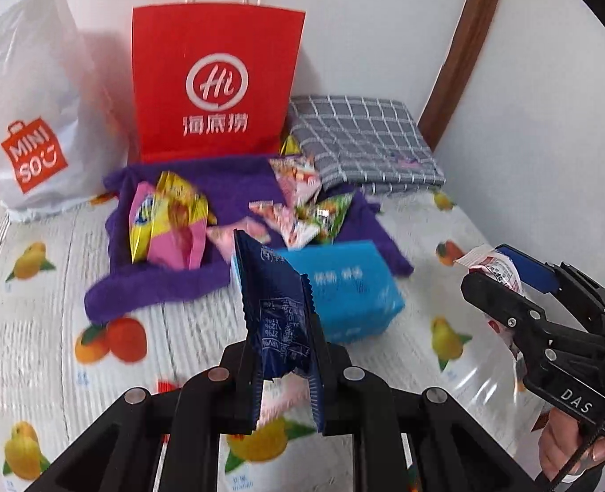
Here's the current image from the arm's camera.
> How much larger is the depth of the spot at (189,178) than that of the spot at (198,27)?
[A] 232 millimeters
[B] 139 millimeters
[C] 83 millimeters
[B]
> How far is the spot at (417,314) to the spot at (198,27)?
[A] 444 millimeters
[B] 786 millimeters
[A]
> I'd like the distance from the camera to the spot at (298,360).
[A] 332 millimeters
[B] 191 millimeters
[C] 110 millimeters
[C]
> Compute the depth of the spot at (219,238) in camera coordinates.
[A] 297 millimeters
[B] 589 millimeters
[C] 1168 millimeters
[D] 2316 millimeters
[A]
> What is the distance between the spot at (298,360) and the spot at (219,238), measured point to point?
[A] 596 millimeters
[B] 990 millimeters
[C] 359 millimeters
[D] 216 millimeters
[D]
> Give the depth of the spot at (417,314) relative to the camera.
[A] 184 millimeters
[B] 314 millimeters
[B]
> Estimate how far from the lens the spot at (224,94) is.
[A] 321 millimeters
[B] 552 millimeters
[A]
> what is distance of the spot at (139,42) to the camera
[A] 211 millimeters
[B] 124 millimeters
[A]
